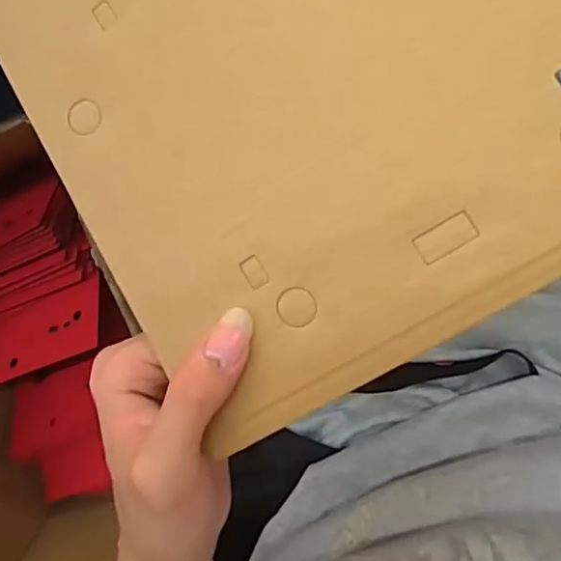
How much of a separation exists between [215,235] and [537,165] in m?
0.11

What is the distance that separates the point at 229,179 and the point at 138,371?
0.08m

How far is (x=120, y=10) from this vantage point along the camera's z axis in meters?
0.21

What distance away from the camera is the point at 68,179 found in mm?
214

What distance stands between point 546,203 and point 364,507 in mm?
223

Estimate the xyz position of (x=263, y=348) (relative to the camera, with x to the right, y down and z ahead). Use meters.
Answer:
(-0.007, 0.022, 0.206)

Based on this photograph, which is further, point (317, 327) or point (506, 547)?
point (506, 547)

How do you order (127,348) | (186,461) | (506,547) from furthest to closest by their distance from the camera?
1. (506,547)
2. (127,348)
3. (186,461)

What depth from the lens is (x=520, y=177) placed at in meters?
0.19

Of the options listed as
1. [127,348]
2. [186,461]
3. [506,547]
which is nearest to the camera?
[186,461]

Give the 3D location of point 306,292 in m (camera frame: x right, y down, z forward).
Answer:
(0.008, 0.002, 0.202)

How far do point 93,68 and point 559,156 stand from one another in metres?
0.17

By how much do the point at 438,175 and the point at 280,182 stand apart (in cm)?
5.4

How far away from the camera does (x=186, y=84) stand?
205 millimetres

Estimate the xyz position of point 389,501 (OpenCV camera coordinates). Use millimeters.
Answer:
(59, 121, 342)

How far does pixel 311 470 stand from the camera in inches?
14.76

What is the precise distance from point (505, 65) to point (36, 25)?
0.18 meters

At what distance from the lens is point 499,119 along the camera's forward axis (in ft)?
0.62

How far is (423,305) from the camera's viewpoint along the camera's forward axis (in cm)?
19.6

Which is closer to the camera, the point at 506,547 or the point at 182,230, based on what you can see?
the point at 182,230

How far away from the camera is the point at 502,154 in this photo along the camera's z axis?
19.1 cm

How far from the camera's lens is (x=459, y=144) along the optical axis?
19.2 centimetres
